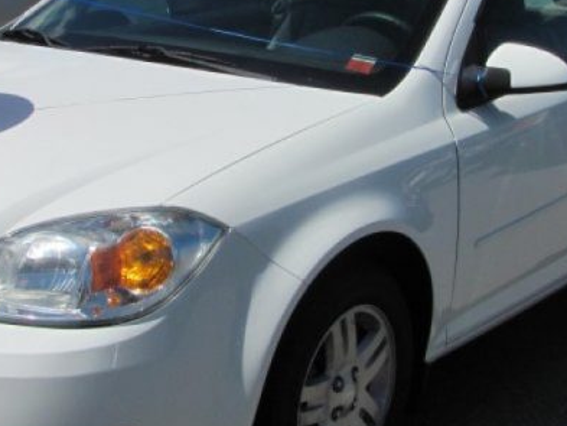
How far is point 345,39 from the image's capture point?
3.55 meters

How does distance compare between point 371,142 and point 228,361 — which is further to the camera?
point 371,142

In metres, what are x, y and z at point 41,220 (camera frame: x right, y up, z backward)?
(-0.54, -0.02, -2.56)

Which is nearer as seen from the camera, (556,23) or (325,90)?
(325,90)

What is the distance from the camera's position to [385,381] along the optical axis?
3.22m

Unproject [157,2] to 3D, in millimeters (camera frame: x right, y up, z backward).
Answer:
(-433, 727, -3929)

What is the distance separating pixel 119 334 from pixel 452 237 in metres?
1.19

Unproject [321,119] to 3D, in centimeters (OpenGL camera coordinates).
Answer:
(10, 25, -306)

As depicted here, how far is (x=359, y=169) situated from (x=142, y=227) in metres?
0.68

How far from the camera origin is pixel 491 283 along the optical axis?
3564 millimetres

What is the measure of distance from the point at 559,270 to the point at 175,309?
1.88 meters

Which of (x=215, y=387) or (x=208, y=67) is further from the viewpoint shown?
(x=208, y=67)

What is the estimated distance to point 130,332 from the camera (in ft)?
8.09

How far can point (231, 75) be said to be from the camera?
11.2 ft

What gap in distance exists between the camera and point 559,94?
3.83 meters

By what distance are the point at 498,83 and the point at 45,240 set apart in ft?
4.87

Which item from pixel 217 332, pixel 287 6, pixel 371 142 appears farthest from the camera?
pixel 287 6

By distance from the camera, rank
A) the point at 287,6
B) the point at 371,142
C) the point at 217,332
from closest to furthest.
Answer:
the point at 217,332, the point at 371,142, the point at 287,6

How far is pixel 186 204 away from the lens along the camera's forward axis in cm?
260

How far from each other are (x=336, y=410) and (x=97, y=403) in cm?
81

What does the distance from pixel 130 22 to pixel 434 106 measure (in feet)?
3.77

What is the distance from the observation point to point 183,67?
349 cm

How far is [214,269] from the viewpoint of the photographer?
8.42 feet
